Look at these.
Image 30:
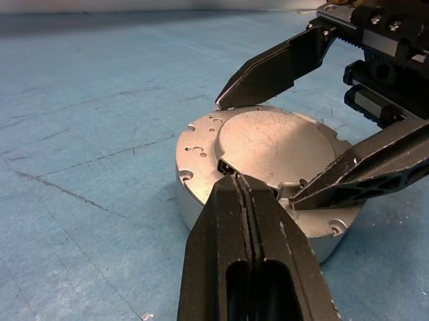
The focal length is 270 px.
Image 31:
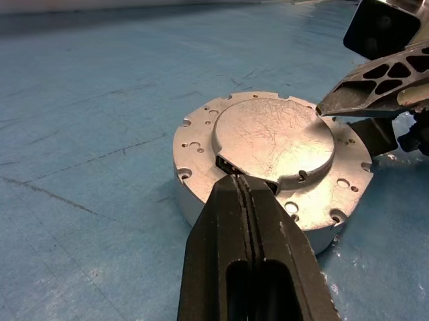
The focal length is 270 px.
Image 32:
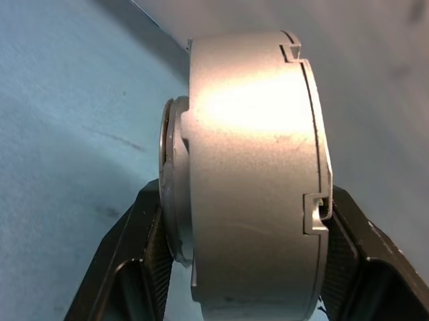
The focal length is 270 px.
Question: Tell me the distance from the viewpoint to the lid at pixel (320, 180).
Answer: 6.4 centimetres

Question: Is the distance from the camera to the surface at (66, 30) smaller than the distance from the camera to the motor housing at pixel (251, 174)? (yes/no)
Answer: No

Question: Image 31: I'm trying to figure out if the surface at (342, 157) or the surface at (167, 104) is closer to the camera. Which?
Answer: The surface at (342, 157)

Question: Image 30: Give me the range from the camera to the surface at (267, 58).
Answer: 14.8 centimetres

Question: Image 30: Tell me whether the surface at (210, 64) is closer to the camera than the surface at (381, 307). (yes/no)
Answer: No

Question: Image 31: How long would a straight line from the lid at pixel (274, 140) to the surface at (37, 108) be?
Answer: 18.9 centimetres

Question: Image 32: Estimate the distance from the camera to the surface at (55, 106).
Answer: 18.0 centimetres

